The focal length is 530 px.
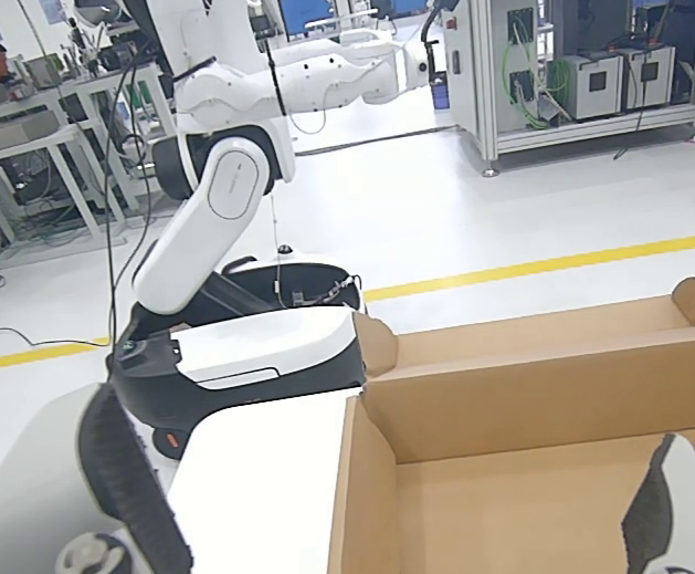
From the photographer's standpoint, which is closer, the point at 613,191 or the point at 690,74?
the point at 613,191

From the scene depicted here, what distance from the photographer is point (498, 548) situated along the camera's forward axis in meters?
0.281

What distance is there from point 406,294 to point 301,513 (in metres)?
1.810

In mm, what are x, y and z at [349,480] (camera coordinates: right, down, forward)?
(1, 103, 273)

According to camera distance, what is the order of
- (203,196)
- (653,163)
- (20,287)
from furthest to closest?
(20,287) → (653,163) → (203,196)

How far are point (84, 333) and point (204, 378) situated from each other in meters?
1.436

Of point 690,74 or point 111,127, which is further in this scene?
point 111,127

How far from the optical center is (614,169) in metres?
2.820

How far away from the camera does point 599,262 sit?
2044mm

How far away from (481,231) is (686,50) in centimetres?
171.4

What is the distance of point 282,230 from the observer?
9.940ft

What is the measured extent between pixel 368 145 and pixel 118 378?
3.062 meters

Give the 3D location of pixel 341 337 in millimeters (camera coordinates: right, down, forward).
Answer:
(-14, 129, 1366)

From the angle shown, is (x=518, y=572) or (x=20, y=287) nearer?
(x=518, y=572)

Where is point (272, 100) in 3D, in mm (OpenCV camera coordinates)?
(-140, -346, 1106)

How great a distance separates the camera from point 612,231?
2.242 metres

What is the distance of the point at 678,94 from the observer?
302.7 centimetres

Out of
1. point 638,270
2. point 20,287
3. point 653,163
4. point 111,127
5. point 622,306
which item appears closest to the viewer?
point 622,306

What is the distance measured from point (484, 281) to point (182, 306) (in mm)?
1166

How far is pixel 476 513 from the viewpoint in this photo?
1.014 feet

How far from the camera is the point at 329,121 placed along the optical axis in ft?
15.528

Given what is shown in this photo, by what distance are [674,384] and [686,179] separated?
8.822 ft

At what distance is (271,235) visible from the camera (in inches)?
118.26
